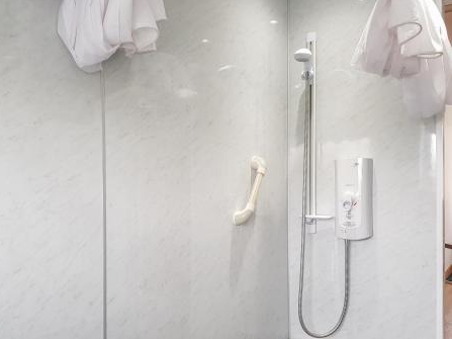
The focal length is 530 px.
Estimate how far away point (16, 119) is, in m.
1.564
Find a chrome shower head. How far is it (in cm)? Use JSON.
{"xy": [305, 63], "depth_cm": 226.1}
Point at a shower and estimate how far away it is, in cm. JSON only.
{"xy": [346, 190], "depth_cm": 219.5}
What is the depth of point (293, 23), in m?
2.414
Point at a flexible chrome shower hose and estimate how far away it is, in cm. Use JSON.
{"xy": [303, 251], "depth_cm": 233.9}
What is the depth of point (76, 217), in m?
1.672
